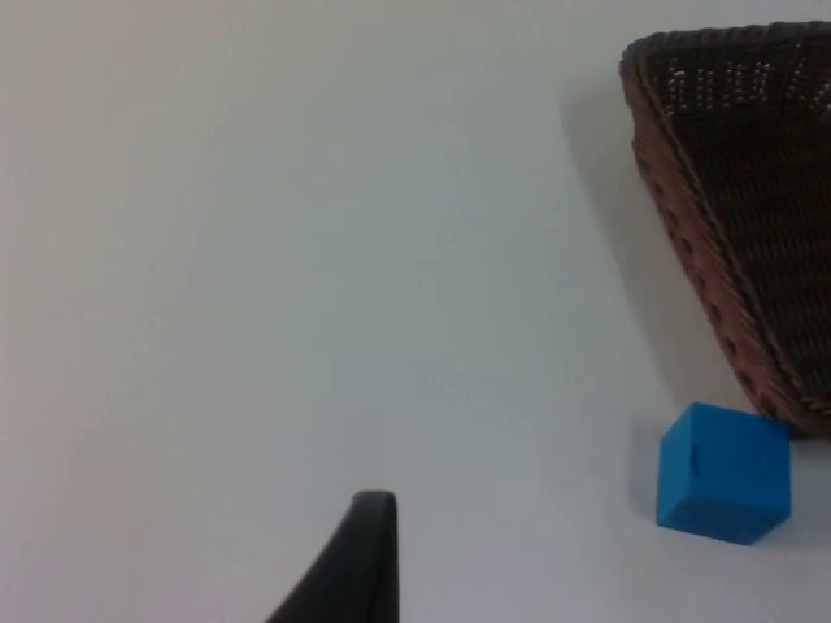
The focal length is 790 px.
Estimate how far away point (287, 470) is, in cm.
41.9
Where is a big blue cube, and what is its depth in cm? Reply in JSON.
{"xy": [723, 471], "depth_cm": 37.9}
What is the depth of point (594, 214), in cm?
52.8
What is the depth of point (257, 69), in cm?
58.2
